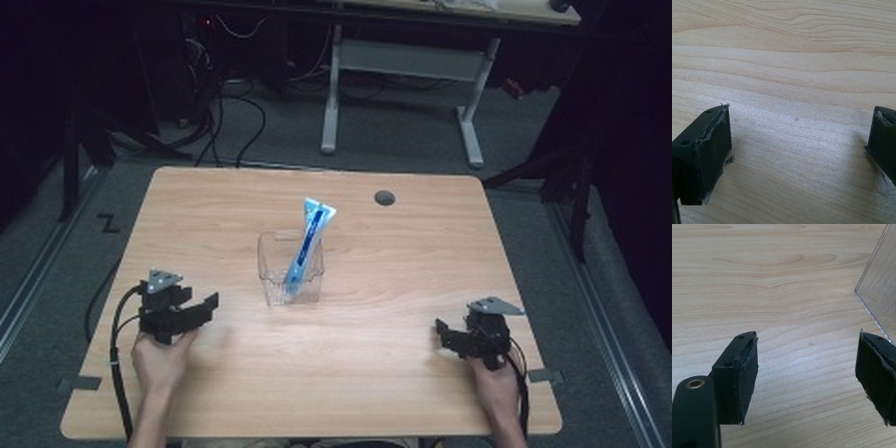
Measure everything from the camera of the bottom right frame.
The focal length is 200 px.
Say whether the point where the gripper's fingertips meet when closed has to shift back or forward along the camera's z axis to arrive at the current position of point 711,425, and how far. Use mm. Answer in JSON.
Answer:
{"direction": "back", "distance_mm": 63}

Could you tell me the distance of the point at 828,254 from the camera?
0.799 ft

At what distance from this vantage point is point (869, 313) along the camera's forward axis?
0.20 meters

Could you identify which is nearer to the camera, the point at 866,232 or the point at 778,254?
the point at 778,254

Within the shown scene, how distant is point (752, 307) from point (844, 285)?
104 millimetres

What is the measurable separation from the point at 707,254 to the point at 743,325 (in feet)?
0.32

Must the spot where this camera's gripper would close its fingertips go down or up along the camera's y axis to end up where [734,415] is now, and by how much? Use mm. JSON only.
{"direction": "down", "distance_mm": 21}

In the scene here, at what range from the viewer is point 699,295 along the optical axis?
18.1 centimetres

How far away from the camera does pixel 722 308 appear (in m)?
0.18

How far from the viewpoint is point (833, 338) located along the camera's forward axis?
178mm

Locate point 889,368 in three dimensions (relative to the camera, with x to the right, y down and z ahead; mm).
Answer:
(39, 12, 73)

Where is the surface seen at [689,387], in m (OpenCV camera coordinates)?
(-0.030, 0.016, 0.065)

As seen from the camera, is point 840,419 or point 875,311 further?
point 875,311

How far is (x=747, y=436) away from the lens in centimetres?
12.8

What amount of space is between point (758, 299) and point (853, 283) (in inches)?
4.27

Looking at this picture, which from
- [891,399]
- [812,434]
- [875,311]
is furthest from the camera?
[875,311]

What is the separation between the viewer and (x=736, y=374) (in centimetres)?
7.0

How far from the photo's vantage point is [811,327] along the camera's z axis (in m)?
0.18

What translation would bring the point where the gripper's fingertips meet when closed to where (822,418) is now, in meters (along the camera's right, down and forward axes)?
(0.015, 0.050, 0.027)

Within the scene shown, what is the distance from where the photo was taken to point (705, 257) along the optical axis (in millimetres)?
208

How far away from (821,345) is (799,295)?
5.8 centimetres

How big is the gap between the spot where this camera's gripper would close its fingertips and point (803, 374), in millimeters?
48

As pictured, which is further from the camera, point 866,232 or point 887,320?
point 866,232

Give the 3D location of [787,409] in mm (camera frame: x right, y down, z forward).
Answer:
(2, 51, 140)

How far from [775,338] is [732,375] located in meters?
0.10

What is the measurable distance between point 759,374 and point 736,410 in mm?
77

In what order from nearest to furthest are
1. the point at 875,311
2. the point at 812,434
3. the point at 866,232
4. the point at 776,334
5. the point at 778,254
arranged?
the point at 812,434 < the point at 776,334 < the point at 875,311 < the point at 778,254 < the point at 866,232
